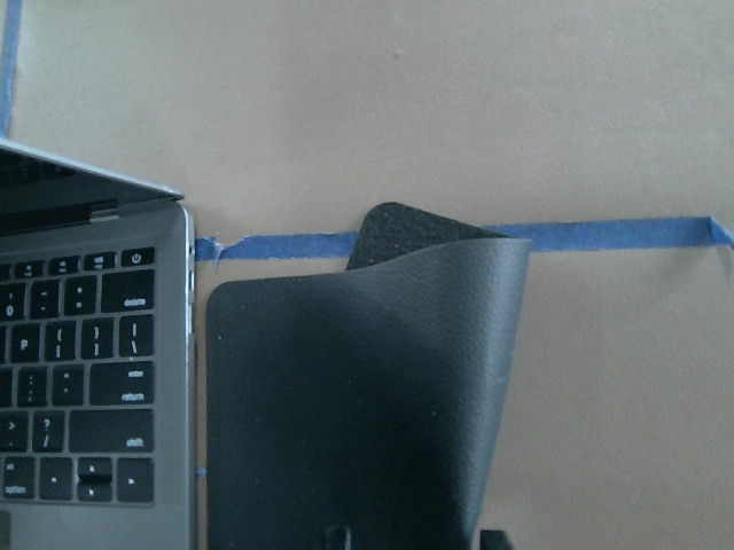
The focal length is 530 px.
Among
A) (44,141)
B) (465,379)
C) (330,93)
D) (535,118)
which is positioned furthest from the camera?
(44,141)

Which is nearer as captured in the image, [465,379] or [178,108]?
[465,379]

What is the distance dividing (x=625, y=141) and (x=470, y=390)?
10.0 cm

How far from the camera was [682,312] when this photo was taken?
17.0 centimetres

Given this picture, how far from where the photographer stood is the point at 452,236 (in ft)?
0.631

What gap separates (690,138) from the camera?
0.576 feet

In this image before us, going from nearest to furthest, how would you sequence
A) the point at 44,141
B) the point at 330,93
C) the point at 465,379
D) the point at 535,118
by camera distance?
the point at 465,379, the point at 535,118, the point at 330,93, the point at 44,141

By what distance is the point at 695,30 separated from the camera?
17.9 centimetres

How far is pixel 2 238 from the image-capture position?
0.242 metres

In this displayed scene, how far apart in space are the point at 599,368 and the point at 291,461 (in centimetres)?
11.4

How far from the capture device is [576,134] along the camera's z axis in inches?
7.32

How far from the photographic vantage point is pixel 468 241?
172 millimetres

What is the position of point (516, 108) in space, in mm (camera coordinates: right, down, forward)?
(54, -60, 193)

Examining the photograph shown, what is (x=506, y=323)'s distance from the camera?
6.64 inches

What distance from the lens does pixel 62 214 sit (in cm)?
23.3

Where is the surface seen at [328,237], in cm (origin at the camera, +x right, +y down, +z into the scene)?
(-1.6, -1.4, 20.7)

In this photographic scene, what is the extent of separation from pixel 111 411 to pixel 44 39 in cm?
18.8

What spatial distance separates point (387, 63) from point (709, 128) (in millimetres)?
116

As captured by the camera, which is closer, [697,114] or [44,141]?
[697,114]

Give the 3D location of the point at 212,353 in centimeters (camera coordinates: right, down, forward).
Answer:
(-6.3, 3.2, 21.3)

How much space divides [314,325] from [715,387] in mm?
134

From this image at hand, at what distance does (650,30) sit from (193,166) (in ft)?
0.601

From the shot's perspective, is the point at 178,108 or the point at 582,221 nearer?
the point at 582,221
